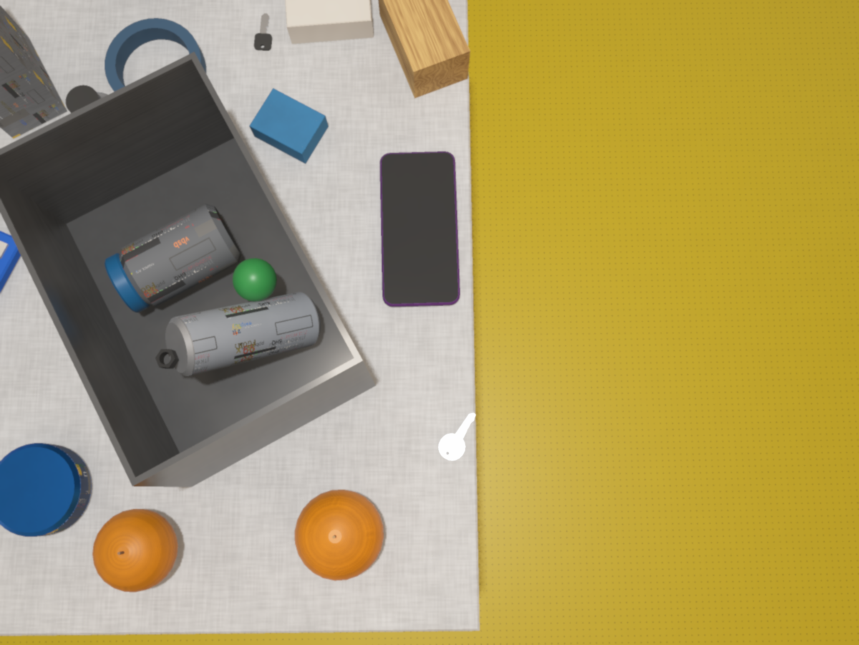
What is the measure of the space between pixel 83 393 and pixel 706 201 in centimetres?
129.6

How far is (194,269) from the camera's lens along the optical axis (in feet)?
2.69

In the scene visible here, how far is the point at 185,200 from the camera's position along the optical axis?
0.89 meters

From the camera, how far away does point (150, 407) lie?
82.4 cm

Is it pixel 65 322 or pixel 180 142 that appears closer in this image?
pixel 65 322

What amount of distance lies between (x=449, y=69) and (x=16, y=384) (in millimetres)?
528

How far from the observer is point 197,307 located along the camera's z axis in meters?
0.87

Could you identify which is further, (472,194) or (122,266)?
(472,194)

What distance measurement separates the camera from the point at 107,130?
0.77 metres

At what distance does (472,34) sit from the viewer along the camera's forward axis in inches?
71.32

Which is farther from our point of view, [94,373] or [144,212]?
[144,212]

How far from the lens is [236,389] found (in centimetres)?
85.1

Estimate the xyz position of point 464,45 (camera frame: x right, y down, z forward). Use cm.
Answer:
(3.5, -27.1, 85.8)

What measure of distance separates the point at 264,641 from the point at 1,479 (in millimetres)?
901

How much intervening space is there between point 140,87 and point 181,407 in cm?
30.1

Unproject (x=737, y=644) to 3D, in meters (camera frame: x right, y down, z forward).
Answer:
(0.559, 0.583, 1.587)

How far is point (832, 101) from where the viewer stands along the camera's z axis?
1784 millimetres
